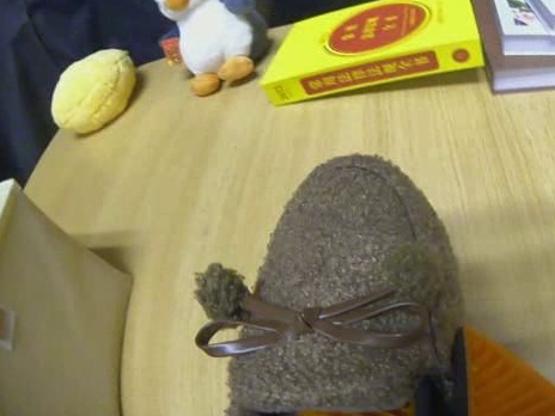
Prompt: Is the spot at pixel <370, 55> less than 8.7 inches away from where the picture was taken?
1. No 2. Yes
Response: 1

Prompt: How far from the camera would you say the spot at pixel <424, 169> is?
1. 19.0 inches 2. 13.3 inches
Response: 2

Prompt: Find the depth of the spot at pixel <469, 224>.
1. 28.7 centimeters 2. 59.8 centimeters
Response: 1

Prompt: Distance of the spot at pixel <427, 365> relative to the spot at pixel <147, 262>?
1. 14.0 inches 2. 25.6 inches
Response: 1

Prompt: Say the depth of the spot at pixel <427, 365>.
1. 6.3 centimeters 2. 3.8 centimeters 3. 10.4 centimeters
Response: 3

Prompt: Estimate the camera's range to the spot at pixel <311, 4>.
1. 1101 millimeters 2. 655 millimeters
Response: 2

